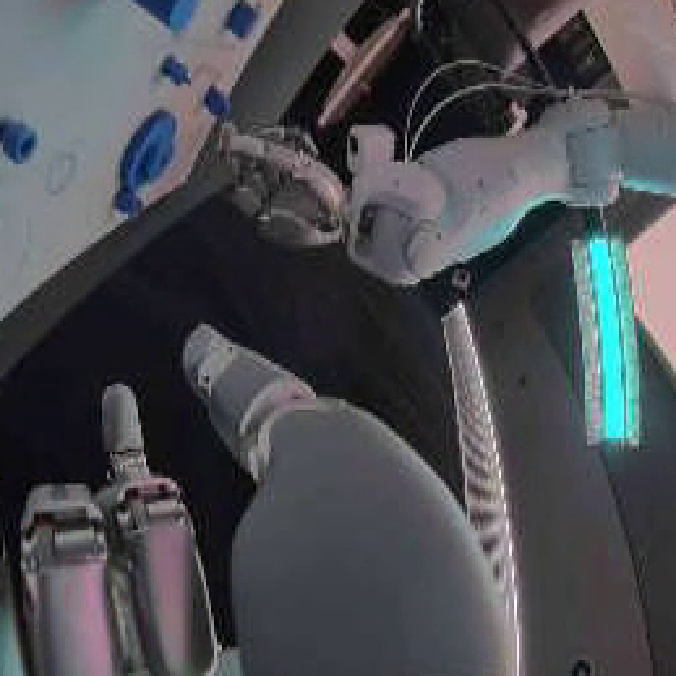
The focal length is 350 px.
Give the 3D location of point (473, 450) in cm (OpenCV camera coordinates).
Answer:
(81.1, 47.4, 198.9)

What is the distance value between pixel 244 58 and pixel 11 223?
0.277 m

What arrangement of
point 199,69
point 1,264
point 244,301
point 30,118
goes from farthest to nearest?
point 244,301 > point 199,69 > point 1,264 > point 30,118

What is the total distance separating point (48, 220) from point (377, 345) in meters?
1.695

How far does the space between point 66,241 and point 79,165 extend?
61mm

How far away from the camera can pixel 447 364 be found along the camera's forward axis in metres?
2.562

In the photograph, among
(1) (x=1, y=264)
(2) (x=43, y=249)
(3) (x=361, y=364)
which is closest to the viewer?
(1) (x=1, y=264)

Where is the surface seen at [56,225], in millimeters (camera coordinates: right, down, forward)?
(-184, -75, 188)

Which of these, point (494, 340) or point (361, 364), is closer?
point (361, 364)

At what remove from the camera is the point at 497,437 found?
1.919 m

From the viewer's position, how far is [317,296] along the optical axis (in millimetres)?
1598

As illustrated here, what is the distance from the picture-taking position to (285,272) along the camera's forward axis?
4.904 feet

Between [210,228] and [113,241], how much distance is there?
0.996m

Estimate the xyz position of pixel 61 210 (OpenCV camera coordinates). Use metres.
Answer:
(-0.176, -0.082, 0.185)

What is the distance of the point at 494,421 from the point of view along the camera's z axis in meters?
2.000

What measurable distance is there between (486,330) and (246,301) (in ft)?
6.241

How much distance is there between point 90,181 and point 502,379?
2.304m

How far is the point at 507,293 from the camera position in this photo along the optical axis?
258.9 cm

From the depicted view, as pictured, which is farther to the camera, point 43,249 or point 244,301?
point 244,301

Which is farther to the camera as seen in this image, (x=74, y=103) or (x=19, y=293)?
(x=19, y=293)

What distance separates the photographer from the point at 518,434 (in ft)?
5.997

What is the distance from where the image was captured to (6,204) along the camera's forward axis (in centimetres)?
12.6

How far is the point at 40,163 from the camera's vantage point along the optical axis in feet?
0.456
